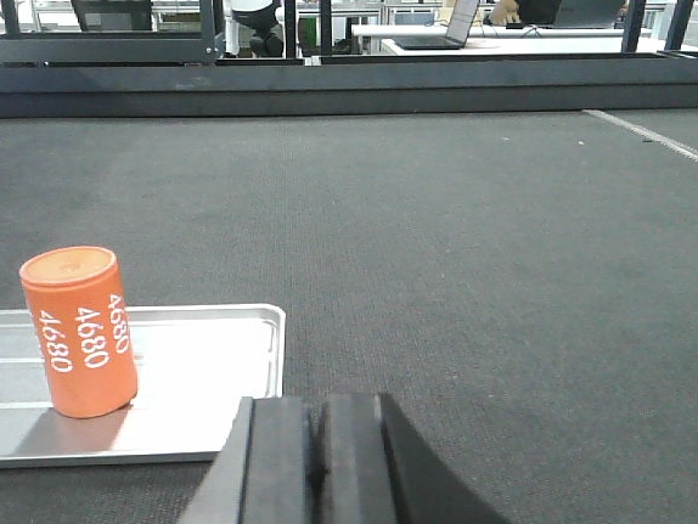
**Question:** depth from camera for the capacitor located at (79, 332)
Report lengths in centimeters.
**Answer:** About 29.9 cm.

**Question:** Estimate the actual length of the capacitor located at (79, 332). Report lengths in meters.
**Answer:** It comes to about 0.092 m.

